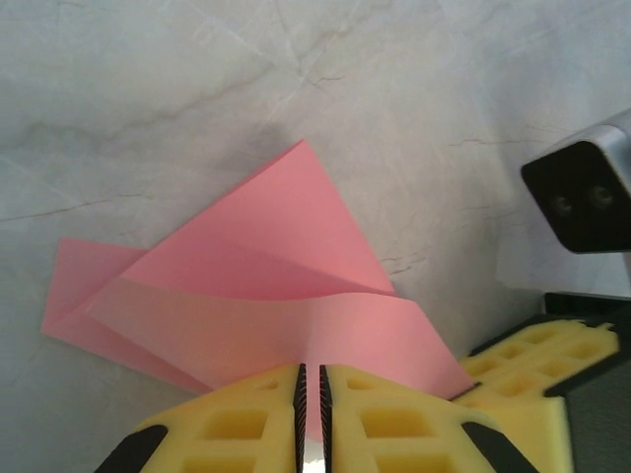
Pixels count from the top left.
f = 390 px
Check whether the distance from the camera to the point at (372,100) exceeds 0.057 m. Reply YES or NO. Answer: YES.
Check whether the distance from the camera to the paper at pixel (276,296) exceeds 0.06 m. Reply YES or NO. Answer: YES.
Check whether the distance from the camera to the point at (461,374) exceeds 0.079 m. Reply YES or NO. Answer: YES.
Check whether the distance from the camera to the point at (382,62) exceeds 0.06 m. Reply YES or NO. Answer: YES.
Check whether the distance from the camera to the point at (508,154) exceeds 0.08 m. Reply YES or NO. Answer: YES.
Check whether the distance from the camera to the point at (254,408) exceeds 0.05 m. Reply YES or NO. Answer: YES.
